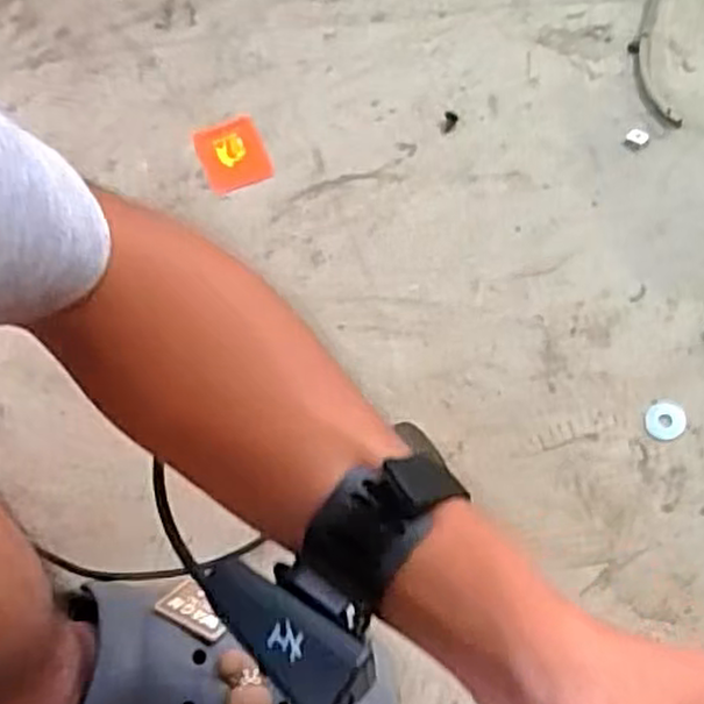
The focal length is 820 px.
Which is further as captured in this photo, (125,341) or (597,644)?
(125,341)

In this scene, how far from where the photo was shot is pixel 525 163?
26.23 inches

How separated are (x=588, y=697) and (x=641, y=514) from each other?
0.948ft

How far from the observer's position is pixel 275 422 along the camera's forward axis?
300 millimetres

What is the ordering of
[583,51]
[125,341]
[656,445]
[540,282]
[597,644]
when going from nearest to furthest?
[597,644] → [125,341] → [656,445] → [540,282] → [583,51]

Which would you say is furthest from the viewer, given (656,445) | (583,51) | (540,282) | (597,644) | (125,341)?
(583,51)

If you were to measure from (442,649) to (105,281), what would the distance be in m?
0.177

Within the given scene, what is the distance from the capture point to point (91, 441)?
0.610 metres

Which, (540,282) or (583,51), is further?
(583,51)

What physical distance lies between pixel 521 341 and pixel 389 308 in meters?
0.103

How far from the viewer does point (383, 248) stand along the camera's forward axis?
0.649 metres

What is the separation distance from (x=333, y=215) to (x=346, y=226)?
0.014m

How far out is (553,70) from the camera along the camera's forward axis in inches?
28.03

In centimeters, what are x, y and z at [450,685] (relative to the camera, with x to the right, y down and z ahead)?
(6.0, 20.4, 47.6)

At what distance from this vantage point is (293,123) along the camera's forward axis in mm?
705

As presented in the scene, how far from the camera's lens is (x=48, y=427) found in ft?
2.031

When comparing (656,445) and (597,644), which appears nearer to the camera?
(597,644)

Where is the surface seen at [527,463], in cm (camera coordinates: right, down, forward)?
(12.1, 7.7, 54.7)

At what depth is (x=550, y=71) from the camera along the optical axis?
0.712 meters

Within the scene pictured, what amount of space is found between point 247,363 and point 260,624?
0.094m

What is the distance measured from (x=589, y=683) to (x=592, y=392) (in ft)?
1.084

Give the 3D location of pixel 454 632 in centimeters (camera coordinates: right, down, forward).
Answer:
(3.6, 9.9, 27.6)

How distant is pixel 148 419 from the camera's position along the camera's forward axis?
326 millimetres
